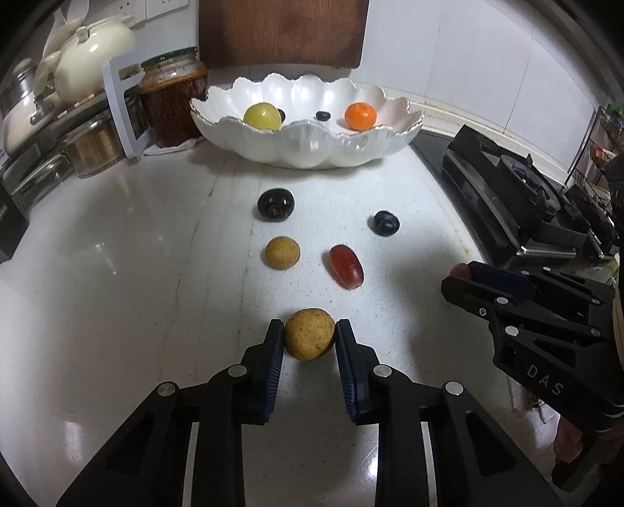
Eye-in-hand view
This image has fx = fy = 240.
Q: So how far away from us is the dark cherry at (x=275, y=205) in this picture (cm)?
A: Approximately 17.5 cm
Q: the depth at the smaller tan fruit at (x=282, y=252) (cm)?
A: Approximately 15.0 cm
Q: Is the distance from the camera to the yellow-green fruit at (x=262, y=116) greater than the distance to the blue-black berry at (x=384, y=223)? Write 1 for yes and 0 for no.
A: 1
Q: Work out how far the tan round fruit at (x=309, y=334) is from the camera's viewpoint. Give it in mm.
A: Approximately 105 mm
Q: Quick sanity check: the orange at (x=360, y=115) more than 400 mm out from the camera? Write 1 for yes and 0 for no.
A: 0
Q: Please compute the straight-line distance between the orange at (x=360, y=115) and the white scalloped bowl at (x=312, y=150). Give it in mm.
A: Approximately 157 mm
